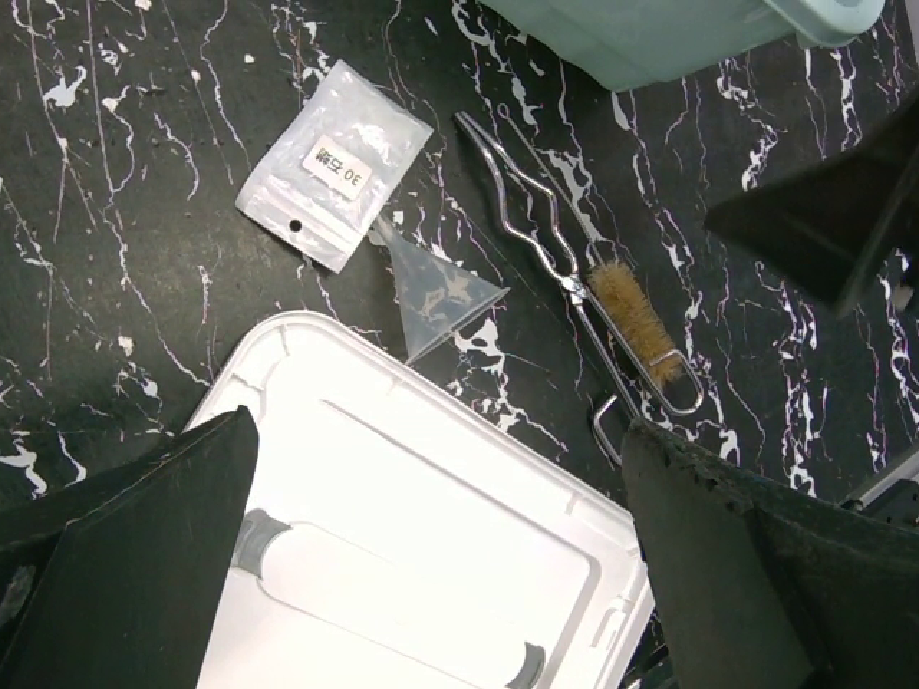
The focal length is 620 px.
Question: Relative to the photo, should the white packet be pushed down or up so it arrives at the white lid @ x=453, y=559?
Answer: down

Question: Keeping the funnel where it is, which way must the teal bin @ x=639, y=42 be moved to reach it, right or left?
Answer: left

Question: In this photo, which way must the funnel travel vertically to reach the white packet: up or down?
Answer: up

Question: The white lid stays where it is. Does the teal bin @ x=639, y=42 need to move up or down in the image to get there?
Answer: down

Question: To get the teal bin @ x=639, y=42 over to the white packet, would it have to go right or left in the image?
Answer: left

